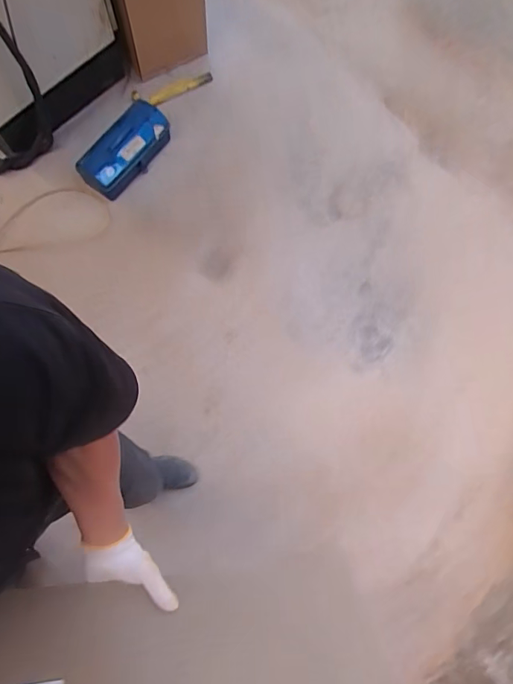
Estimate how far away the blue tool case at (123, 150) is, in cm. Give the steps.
Opposite edges: (162, 112), (90, 186)
Real span: about 37.3 cm
Apparent span = sqrt((162 - 90)^2 + (186 - 112)^2) = 103 px
Focal length: about 430 px
Distance from the camera = focal length * real span / apparent span = 430 * 37.3 / 103 = 155.7 cm
